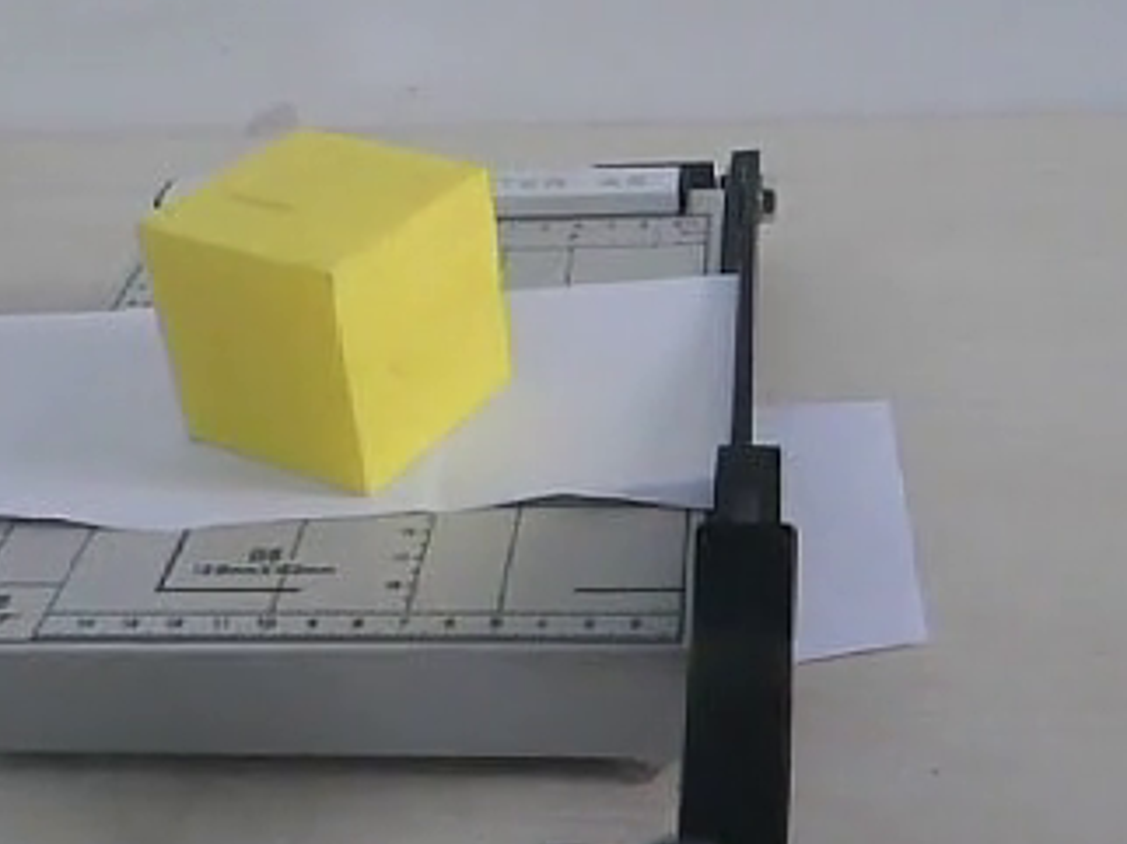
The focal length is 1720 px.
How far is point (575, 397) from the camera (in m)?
0.44
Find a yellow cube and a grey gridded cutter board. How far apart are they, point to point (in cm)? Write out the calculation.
Yellow cube: at (327, 306), depth ≈ 37.9 cm
Grey gridded cutter board: at (285, 632), depth ≈ 36.8 cm
Gap across the image ≈ 7.1 cm
Depth gap = 37.9 - 36.8 = 1.1 cm
Straight-line distance = √(gap across the image² + depth gap²) = √(7.1² + 1.1²) = 7.2 cm
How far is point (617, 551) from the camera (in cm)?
38.3
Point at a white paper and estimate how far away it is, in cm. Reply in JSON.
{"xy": [1, 436], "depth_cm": 43.8}
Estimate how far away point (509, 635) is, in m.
0.36
